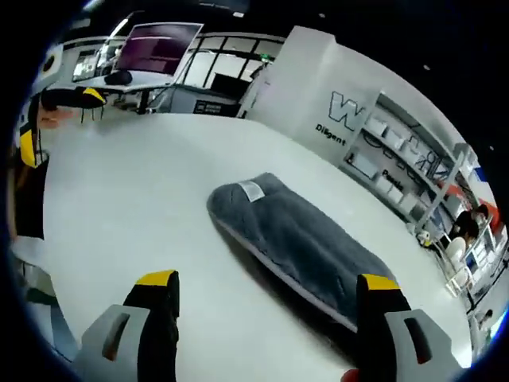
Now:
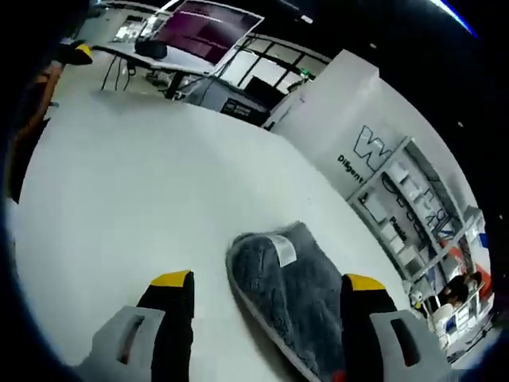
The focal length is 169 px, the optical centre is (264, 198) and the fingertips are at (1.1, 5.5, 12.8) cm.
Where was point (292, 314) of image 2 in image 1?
[265, 232]
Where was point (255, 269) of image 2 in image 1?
[226, 202]
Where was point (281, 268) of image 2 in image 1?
[251, 202]
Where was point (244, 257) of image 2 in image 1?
[218, 198]
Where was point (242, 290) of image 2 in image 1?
[219, 219]
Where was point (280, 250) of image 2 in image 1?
[247, 189]
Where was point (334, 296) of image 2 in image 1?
[306, 219]
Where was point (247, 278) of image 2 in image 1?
[222, 210]
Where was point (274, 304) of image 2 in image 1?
[245, 223]
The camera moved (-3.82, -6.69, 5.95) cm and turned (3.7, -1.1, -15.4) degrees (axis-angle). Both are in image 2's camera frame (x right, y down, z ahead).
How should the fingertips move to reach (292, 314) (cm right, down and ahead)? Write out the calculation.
In image 1: (265, 232)
Lens distortion: too large to triangulate
Estimated depth: about 14.2 cm
Right of the camera: about 2.9 cm
Down from the camera: about 12.0 cm
From the fingertips = (right, down, depth) - fingertips = (2.9, 12.0, 14.2) - (1.1, 5.5, 12.8) = (1.8, 6.5, 1.4) cm
Is that point where the fingertips would close? no
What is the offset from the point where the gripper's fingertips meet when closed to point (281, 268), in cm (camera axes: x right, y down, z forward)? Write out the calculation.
In image 1: (251, 202)
Lens distortion: too large to triangulate
Estimated depth: about 18.7 cm
Right of the camera: about 2.1 cm
Down from the camera: about 8.3 cm
From the fingertips = (right, down, depth) - fingertips = (2.1, 8.3, 18.7) - (1.1, 5.5, 12.8) = (1.0, 2.8, 5.9) cm
Is that point where the fingertips would close? no
